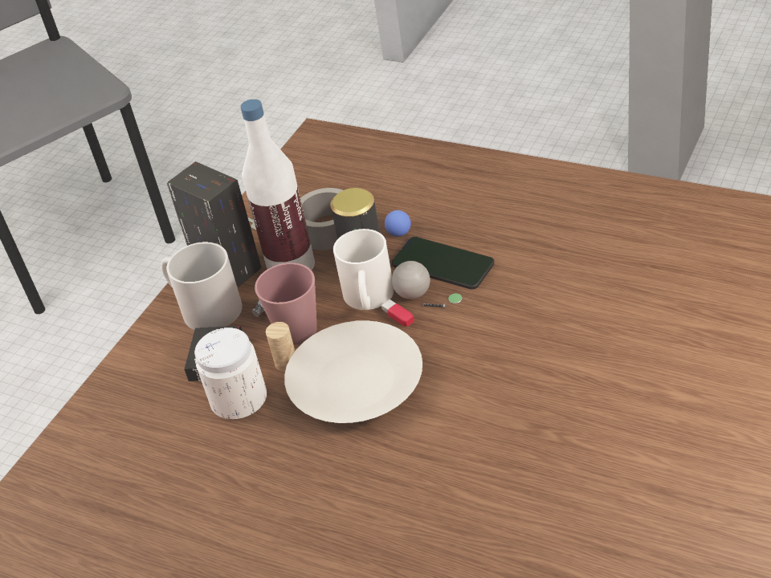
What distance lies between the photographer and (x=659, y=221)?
5.834ft

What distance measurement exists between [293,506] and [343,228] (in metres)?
0.449

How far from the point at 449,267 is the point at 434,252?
0.147ft

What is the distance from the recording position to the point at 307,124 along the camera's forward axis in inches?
82.81

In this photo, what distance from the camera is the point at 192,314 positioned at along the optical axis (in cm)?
171.0

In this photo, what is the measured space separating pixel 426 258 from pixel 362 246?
0.108 meters

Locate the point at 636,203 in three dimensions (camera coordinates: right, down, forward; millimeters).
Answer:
(395, -135, 1816)

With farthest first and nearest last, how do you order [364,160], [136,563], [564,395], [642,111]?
1. [642,111]
2. [364,160]
3. [564,395]
4. [136,563]

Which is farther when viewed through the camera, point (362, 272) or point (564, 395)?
point (362, 272)

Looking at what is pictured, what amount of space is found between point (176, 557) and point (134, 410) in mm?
271

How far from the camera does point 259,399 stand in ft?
5.207

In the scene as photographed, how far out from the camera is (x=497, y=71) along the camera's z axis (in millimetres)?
3436

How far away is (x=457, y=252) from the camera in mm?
1775

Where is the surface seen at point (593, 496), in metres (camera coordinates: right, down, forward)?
(0.255, 0.255, 1.419)

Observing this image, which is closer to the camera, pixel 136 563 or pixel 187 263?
pixel 136 563

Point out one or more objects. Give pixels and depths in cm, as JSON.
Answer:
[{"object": "box", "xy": [215, 216], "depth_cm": 169.5}, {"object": "jar", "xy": [230, 373], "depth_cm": 153.0}]

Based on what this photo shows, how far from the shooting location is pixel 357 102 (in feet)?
11.205

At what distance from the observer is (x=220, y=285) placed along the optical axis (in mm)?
1685
